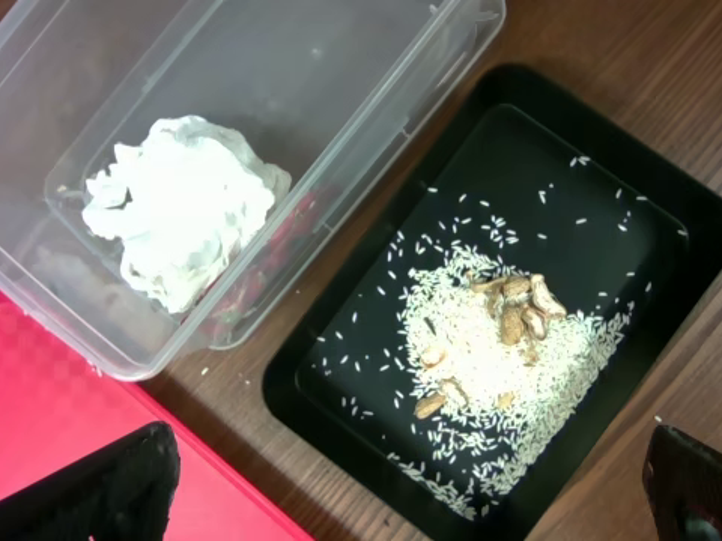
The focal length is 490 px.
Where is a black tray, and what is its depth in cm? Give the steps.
Position in the image: (524, 128)
Opposite edges: (370, 487), (631, 136)
Apparent size = √((631 - 370)² + (487 - 136)²) = 437 px
Actual size ≈ 27.1 cm
Depth = focal length × actual size / apparent size = 490 × 27.1 / 437 = 30.4 cm
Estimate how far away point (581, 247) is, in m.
0.329
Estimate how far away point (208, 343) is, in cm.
32.1
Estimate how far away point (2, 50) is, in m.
0.263
